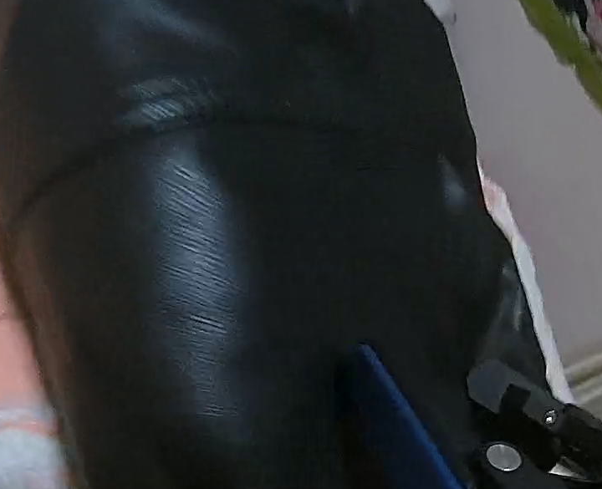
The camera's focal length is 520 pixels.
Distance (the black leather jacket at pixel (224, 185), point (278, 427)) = 5 centimetres
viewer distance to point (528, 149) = 157 centimetres
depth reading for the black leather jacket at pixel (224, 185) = 11 centimetres
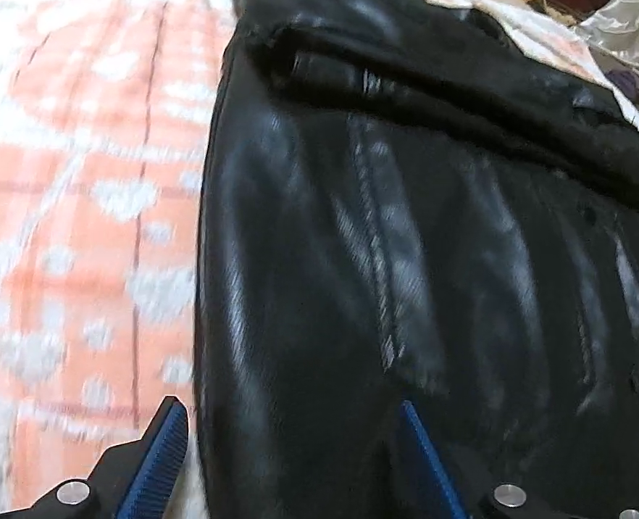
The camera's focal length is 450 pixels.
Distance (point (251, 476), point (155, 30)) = 25 centimetres
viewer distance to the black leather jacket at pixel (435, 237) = 18 centimetres
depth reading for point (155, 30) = 23 centimetres
